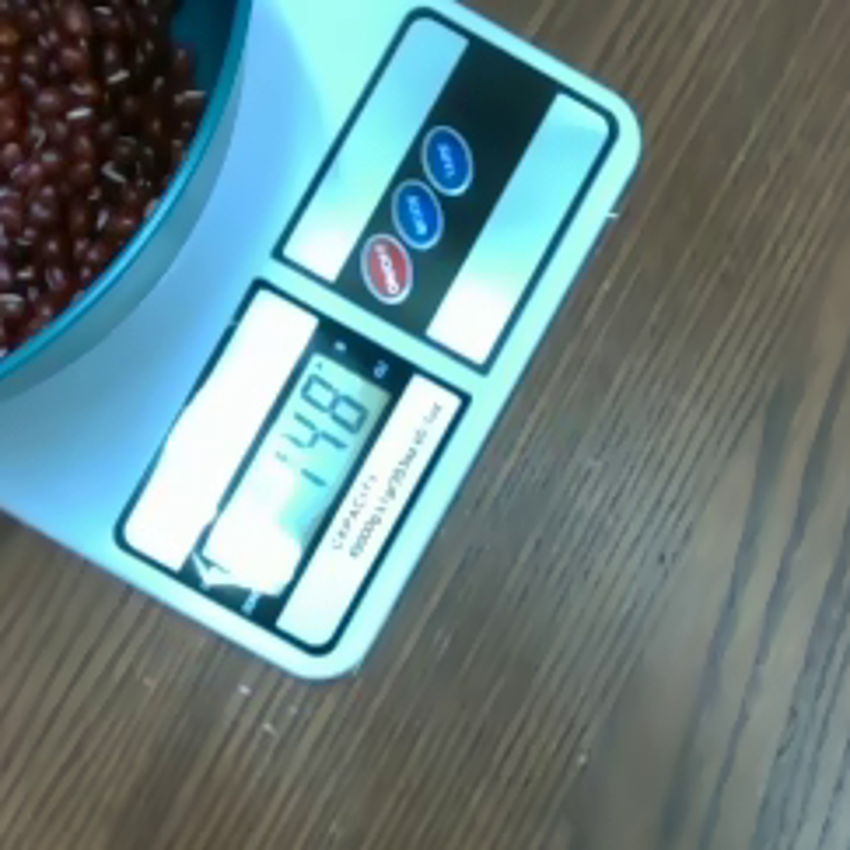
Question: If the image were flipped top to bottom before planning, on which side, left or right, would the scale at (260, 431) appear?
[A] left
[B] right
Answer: A

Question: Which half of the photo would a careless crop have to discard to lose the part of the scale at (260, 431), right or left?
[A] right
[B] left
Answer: B

